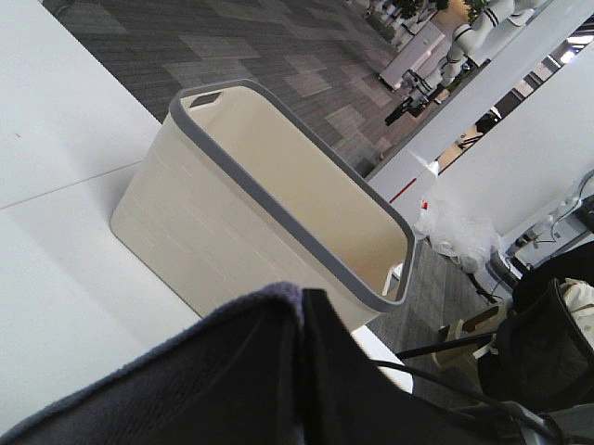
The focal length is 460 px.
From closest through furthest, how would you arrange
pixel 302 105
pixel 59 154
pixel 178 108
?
1. pixel 178 108
2. pixel 59 154
3. pixel 302 105

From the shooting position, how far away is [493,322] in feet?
7.313

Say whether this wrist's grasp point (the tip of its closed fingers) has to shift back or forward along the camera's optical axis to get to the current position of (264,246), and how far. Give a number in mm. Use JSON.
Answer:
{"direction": "forward", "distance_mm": 399}

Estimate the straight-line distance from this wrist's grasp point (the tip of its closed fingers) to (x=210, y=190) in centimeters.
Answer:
41.1

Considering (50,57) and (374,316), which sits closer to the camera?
(374,316)

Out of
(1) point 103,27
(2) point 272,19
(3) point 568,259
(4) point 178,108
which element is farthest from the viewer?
(2) point 272,19

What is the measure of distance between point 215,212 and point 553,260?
2.109 m

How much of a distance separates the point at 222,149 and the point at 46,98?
1.234ft

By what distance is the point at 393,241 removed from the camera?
0.705m

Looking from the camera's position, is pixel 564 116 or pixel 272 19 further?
pixel 272 19

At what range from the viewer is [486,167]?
11.683ft

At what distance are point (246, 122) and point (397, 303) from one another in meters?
0.379

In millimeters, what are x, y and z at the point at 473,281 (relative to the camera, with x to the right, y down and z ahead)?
(1354, 600, 3489)

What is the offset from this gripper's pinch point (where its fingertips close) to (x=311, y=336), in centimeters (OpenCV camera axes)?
(0.3, -0.5, -2.8)

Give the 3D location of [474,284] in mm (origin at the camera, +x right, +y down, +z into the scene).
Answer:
(1356, 618, 3476)

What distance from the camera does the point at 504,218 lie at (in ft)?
11.798

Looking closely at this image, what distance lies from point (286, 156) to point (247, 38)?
142.86 inches

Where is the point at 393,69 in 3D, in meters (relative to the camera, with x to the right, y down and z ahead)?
(1.466, -1.978, 6.814)

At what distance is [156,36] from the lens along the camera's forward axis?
297.2 cm

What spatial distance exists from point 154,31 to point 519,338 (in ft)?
8.858

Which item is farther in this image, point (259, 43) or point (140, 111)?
point (259, 43)

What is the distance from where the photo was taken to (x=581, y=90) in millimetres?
3212

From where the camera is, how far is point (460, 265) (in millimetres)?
3494

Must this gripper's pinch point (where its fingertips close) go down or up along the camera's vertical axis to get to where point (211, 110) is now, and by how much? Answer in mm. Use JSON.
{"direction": "up", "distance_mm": 162}

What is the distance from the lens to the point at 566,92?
3.256 metres

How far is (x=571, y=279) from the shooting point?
1.826 meters

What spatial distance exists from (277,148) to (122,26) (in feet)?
8.135
